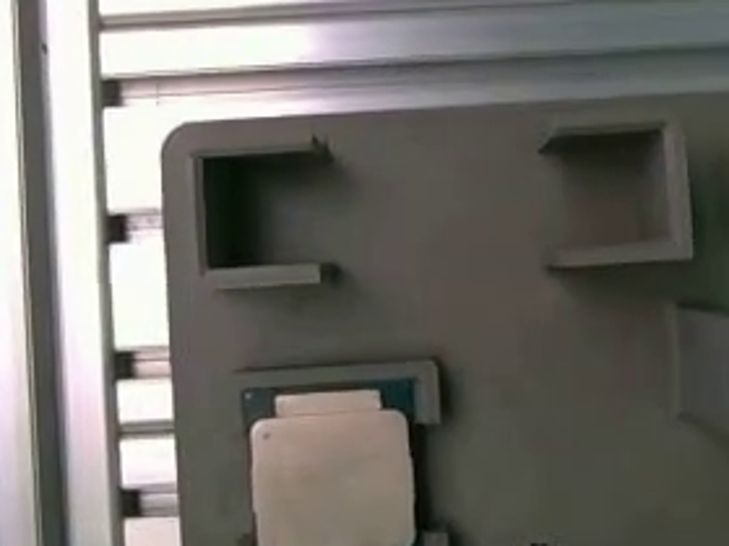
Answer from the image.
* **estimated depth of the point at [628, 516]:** 29.6 centimeters.
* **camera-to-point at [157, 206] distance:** 30.6 centimeters.
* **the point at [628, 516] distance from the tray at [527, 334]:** 6.0 centimeters.
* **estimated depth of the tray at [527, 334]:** 29.5 centimeters.
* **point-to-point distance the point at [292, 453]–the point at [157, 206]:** 8.3 centimeters.
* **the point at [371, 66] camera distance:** 30.4 centimeters.
